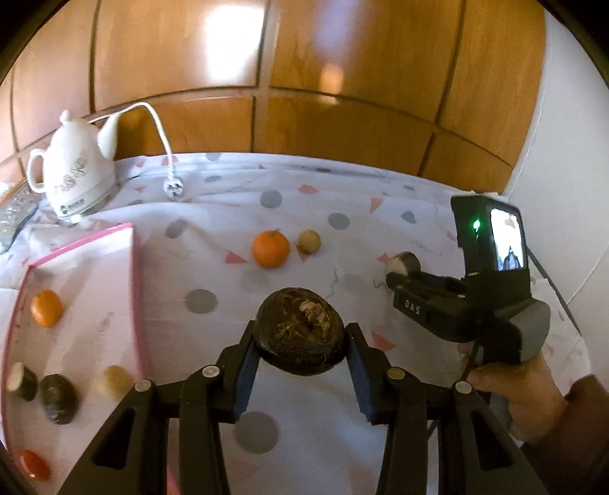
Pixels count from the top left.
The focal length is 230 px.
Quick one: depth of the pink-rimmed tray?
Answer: The pink-rimmed tray sits 17.7 cm from the camera.
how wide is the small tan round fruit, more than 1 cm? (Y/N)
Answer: Y
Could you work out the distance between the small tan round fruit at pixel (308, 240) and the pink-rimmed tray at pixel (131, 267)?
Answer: The direct distance between the small tan round fruit and the pink-rimmed tray works out to 18.8 cm.
